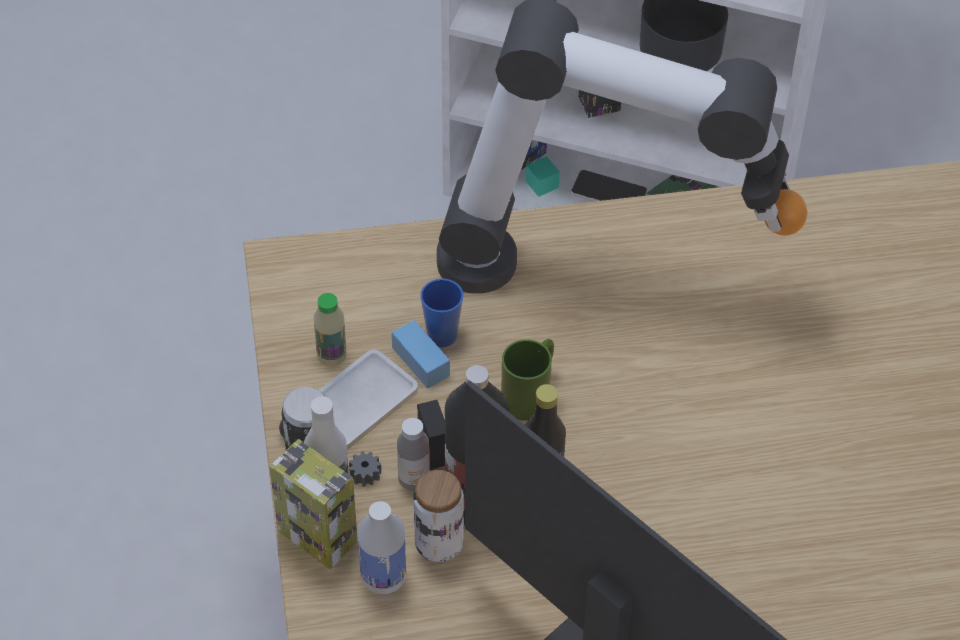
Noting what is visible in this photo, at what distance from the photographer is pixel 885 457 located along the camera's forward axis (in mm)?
3105

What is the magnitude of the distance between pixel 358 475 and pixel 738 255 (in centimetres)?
73.5

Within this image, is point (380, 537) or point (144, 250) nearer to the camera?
point (380, 537)

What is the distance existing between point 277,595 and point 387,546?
1167 mm

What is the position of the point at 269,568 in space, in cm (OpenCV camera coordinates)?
(-40.4, 47.7, 401.7)

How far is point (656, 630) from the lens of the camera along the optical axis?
8.668 feet

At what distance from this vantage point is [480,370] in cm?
281.0

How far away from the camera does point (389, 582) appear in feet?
9.622

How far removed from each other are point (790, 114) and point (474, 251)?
109.5cm

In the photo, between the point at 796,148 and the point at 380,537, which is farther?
the point at 796,148

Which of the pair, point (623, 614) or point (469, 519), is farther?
point (469, 519)

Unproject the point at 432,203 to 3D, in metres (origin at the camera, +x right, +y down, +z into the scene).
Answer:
(-0.104, -0.255, 4.591)

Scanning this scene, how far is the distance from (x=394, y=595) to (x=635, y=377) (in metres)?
0.524

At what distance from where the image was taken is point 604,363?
320.8 centimetres

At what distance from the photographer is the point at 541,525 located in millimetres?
2715

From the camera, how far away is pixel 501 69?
9.507ft

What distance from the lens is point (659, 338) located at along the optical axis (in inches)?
127.48

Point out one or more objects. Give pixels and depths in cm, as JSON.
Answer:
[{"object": "jar", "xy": [438, 515], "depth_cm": 288.9}, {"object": "gear", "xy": [365, 468], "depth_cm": 305.7}]
